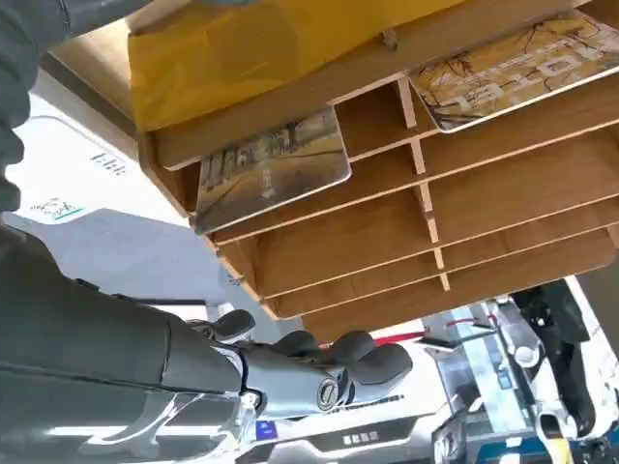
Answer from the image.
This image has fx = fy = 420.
Question: Need depth of the point at [460, 263] from the camera. Measure in inches.
Answer: 9.4

Question: Estimate the distance between the camera and the point at [402, 42]. Measure in inches.
Answer: 5.9

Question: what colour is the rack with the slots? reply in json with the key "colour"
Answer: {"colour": "brown"}

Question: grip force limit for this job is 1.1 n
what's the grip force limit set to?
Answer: the grip force limit is 1.1 n.

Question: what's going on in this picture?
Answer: a grey robot hand is next to a slotted wooden rack holding some printed cards, with other robot gear in the background.

Question: Estimate how far from the lens the rack at [484, 194] is. Measure in inches.
Answer: 8.7

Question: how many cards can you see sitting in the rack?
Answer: there are two cards in the rack.

